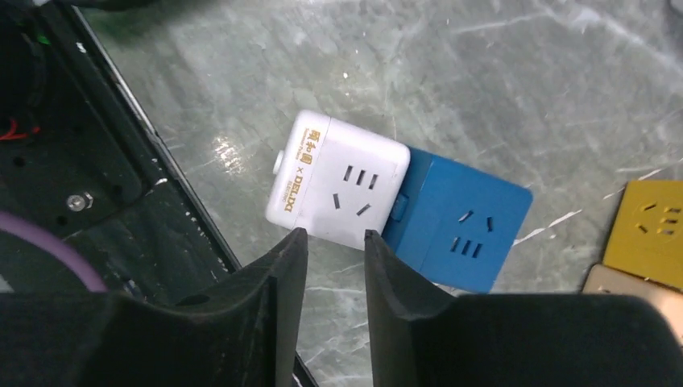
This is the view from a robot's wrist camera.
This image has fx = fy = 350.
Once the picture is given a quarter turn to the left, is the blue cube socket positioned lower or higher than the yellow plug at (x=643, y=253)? lower
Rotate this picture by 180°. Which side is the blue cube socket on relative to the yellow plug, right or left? right
